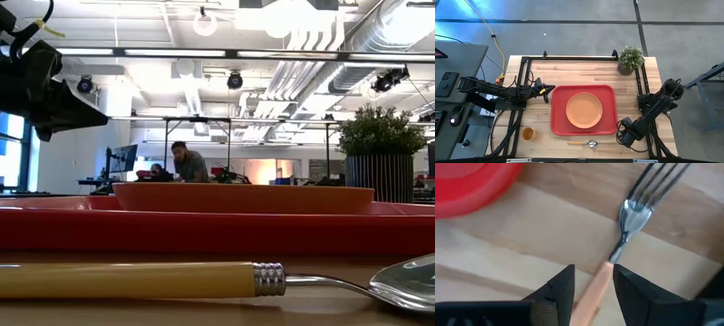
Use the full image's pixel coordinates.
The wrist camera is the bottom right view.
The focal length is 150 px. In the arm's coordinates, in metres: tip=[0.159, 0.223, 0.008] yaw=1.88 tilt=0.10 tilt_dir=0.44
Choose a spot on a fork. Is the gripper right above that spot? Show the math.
Fork: pixel (636, 208)
Where the gripper would land: (593, 254)
Offset right in the picture ≈ 0.033 m
Offset up in the picture ≈ 0.040 m
Picture right, in the arm's axes = (cos(yaw), sin(yaw)) = (cos(1.88), sin(1.88)) = (-0.304, 0.953)
Picture up, in the arm's axes = (-sin(yaw), cos(yaw)) = (-0.953, -0.304)
Move = offset right × picture right + offset up × picture up = 0.033 × (-0.304, 0.953) + 0.040 × (-0.953, -0.304) = (-0.048, 0.019) m
Target = tip + move = (0.159, 0.223) + (-0.048, 0.019) = (0.111, 0.242) m
Distance to move = √((-0.048)² + 0.019²) = 0.052 m
Lined up (within 0.02 m)? 0.052 ≥ 0.02, so no
